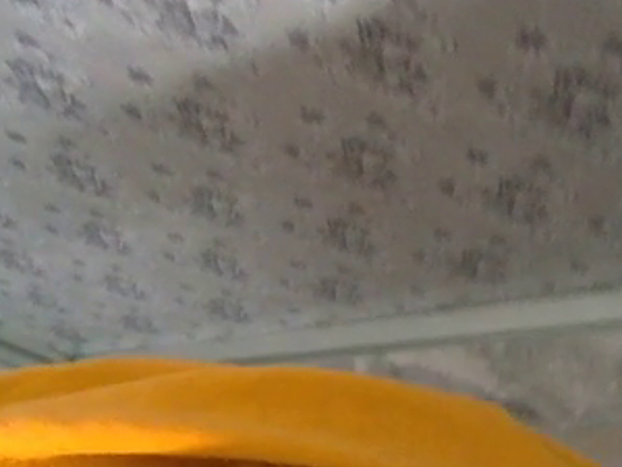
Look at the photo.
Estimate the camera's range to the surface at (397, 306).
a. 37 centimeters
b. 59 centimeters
b
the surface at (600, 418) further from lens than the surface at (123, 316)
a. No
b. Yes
a
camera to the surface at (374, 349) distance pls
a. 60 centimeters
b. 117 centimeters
a
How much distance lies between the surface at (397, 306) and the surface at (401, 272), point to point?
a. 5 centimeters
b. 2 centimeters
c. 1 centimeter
a
